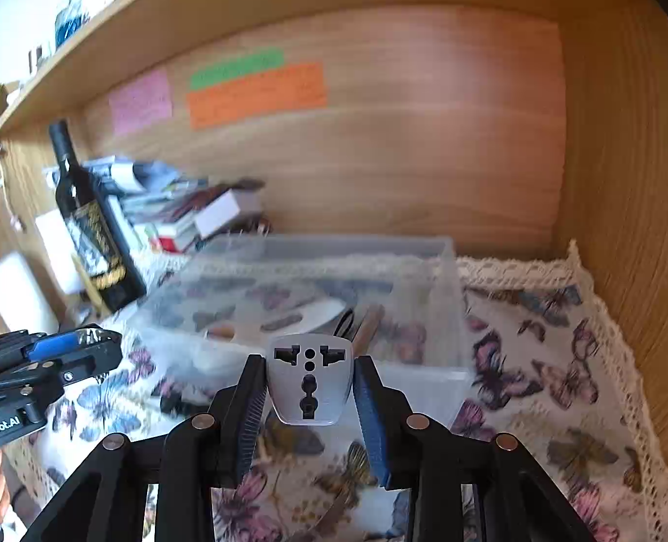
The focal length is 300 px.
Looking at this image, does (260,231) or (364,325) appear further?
(260,231)

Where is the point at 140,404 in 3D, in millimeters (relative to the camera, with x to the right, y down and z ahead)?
(-175, 120, 214)

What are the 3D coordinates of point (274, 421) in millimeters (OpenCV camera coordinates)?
(-43, 112, 201)

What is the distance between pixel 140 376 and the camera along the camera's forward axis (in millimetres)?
241

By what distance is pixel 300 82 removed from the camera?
1.068 feet

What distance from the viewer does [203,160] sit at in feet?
1.341

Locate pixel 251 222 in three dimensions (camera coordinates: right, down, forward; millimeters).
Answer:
(-115, -69, 408)

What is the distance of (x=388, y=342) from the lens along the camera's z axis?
0.264 meters

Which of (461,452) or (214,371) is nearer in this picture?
(461,452)

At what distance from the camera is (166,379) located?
239 millimetres

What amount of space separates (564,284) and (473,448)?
319mm

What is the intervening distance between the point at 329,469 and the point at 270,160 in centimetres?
37.3

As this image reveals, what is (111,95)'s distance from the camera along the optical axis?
351mm

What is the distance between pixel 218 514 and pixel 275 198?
388 millimetres

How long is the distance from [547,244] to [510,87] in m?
0.222

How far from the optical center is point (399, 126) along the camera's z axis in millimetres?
336

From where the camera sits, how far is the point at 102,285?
12.57 inches

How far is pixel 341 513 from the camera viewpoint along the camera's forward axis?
0.140 m

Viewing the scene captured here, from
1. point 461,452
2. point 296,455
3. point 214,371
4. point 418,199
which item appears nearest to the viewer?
point 461,452

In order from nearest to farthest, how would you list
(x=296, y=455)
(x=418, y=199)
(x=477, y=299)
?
(x=296, y=455), (x=477, y=299), (x=418, y=199)

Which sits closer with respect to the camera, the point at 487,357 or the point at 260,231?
the point at 487,357

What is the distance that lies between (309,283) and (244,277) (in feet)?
0.287

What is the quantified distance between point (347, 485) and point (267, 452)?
0.061 metres
